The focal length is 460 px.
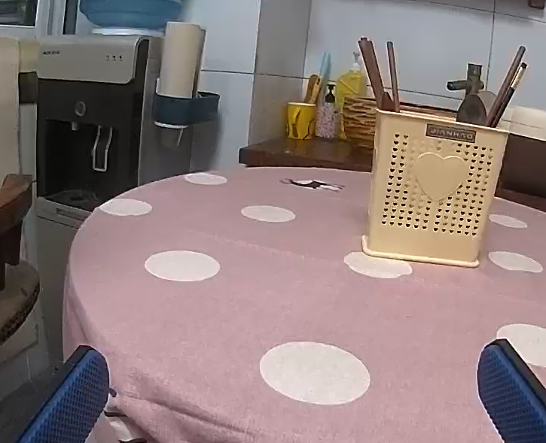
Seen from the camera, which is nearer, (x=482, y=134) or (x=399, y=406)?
(x=399, y=406)

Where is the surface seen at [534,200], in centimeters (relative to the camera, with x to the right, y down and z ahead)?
(56.5, -4.4, 88.8)

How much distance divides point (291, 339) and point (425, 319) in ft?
0.390

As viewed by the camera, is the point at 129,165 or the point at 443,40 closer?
the point at 129,165

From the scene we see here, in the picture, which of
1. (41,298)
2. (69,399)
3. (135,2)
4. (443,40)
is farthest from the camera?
(443,40)

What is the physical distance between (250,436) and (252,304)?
14.8cm

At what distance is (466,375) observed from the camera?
0.926 ft

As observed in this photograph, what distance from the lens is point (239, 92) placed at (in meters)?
1.140

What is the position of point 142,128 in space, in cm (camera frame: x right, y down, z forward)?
(-29.0, -20.4, 98.5)

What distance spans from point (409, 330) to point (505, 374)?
0.842ft

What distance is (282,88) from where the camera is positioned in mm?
1306

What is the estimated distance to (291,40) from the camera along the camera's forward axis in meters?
1.305

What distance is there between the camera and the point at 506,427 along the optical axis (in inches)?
3.57

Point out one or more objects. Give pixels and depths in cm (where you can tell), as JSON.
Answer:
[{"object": "round table", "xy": [292, 313], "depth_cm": 35.8}, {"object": "water dispenser", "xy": [100, 132]}, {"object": "cream perforated utensil holder", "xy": [424, 192], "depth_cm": 46.1}]

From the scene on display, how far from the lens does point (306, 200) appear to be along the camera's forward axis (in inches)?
27.03

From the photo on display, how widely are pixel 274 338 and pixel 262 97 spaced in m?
0.963

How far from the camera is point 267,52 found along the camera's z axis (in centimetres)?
115.8

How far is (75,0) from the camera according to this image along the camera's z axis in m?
1.089
